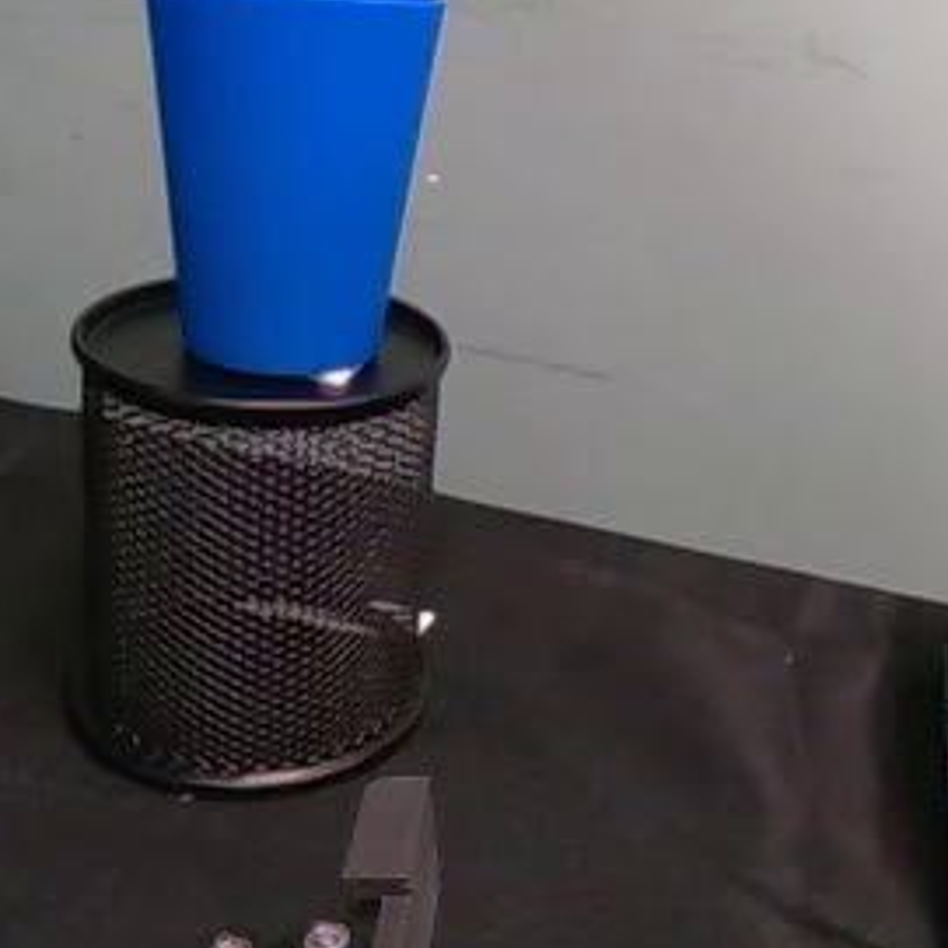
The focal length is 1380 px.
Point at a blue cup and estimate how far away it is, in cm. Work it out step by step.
Position in the image: (292, 75)
Endpoints: (165, 161), (408, 185)
Apparent span = √((408 − 165)² + (185 − 161)²) = 244 px
Physical span ≈ 5.0 cm
Depth = focal length × physical span ÷ apparent span = 1380 × 5.0 ÷ 244 = 28.3 cm
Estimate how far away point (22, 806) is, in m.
0.30
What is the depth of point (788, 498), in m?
0.72
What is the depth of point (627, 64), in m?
0.67
